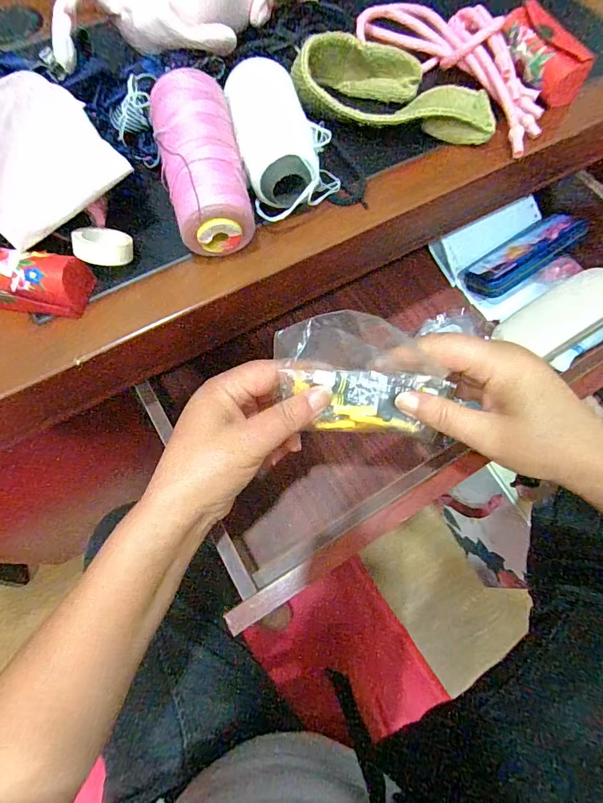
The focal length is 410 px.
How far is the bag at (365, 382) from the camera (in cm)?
26.6
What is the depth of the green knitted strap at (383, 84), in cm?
31.4
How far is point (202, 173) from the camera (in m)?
0.24
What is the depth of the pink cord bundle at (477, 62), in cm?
33.1
